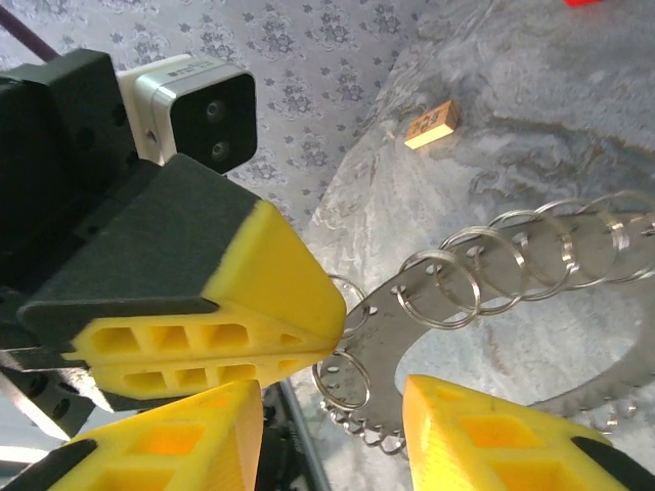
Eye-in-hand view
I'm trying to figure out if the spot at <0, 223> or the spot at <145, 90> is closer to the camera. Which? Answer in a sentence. The spot at <0, 223> sits closer.
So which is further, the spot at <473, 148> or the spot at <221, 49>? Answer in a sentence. The spot at <221, 49> is more distant.
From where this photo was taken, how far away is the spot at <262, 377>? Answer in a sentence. I'd estimate 109 mm.
